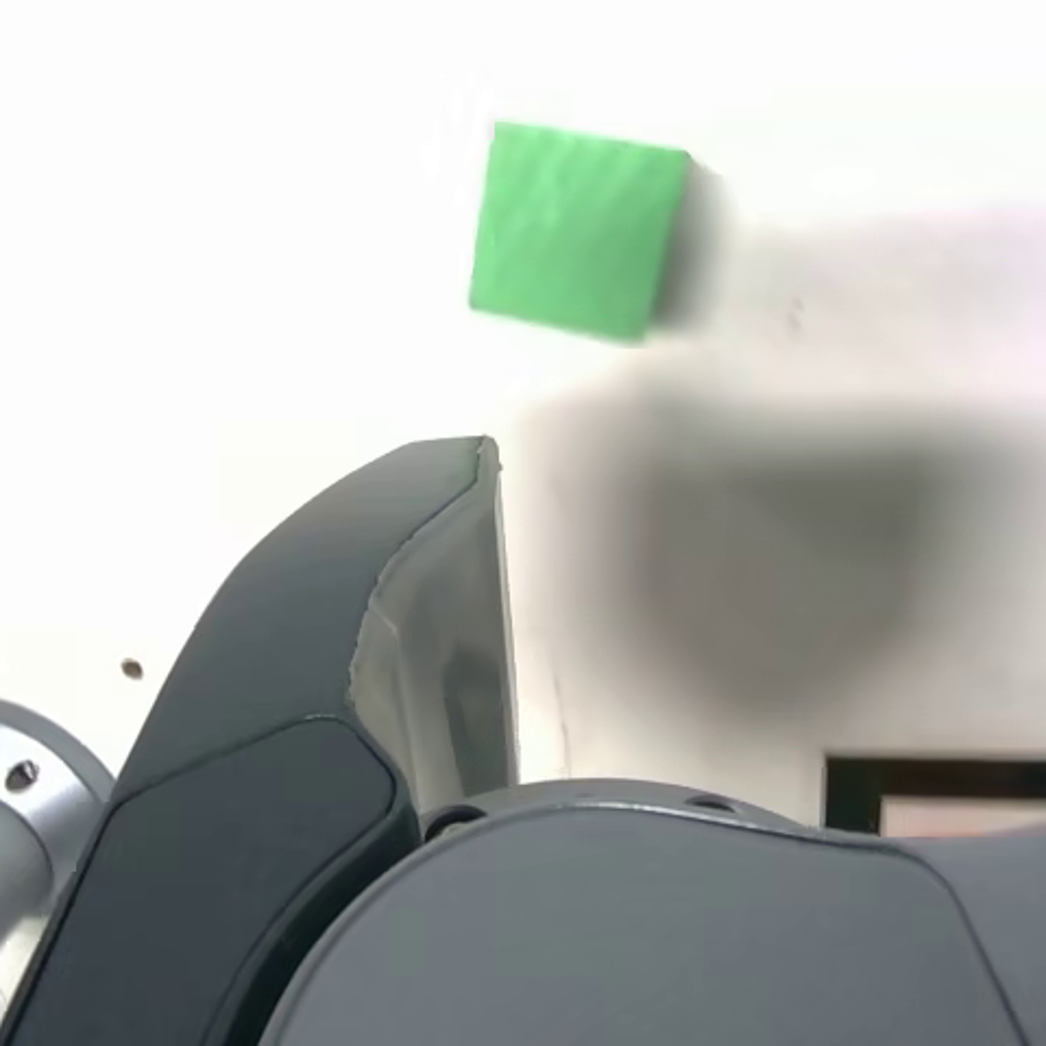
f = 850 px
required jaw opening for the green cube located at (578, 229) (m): 0.038
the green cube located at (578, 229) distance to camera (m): 0.173
